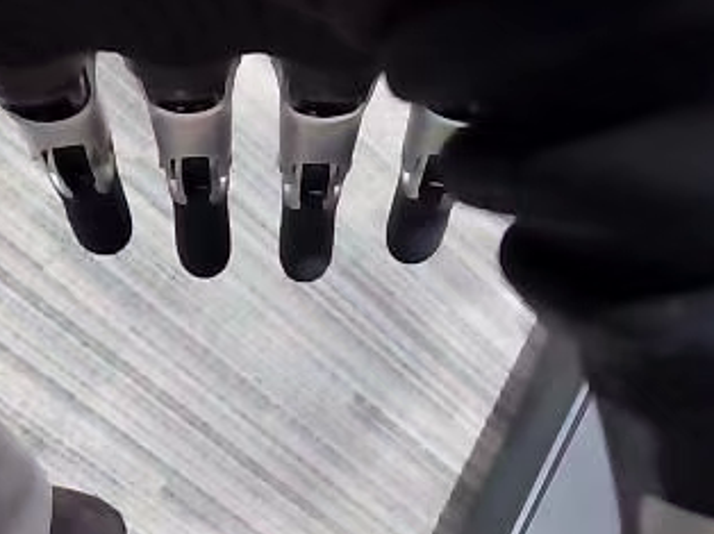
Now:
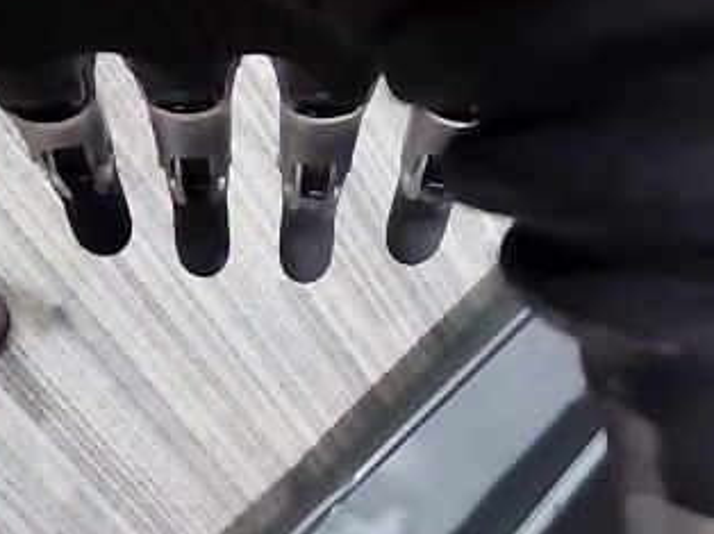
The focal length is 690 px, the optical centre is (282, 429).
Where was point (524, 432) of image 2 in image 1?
hidden
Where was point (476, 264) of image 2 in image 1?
[509, 336]
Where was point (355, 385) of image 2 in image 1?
[443, 480]
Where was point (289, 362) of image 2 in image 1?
[380, 477]
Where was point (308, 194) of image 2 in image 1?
on the gripper
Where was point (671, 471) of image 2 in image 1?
on the gripper
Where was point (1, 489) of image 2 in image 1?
out of view
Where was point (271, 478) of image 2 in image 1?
out of view
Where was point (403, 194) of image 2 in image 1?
on the gripper
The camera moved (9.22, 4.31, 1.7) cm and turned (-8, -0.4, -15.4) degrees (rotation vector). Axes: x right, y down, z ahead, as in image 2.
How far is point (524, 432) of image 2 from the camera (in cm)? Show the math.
In image 1: hidden, so can't triangulate
Depth by eye ~ 63.3 cm
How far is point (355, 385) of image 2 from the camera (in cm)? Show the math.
In image 1: (443, 480)
Lens distortion: small
Corrected for the turn = (443, 480) rotated by (8, 0.4, 15.4) degrees = (441, 426)
Shift in x = 441 - 355 = 86 px
Pixels from centre = 441 - 282 = 159 px
Depth = (focal length * move right - pixels from centre * move ahead) / shift = (690 * 9.22 - 159 * 1.7) / 86 = (6361.8 - 270.3) / 86 = 6091.5 / 86 = 70.8 cm
